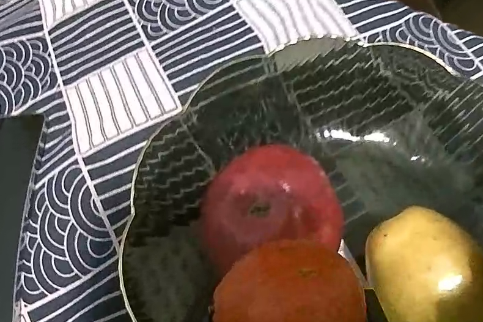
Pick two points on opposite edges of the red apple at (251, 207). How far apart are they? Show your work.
Real size ≈ 6.0 cm
Opposite edges: (202, 219), (332, 190)
Size in pixels = √((332 - 202)² + (219 - 190)²) = 133 px
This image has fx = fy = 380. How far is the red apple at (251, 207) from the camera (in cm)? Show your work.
Depth = focal length · real size / size in pixels = 380 · 6.0 / 133 = 17.1 cm
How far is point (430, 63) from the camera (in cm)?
21.5
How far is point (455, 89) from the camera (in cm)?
21.6
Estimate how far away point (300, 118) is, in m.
0.24
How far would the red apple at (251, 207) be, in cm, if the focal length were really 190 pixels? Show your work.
Depth = focal length · real size / size in pixels = 190 · 6.0 / 133 = 8.6 cm
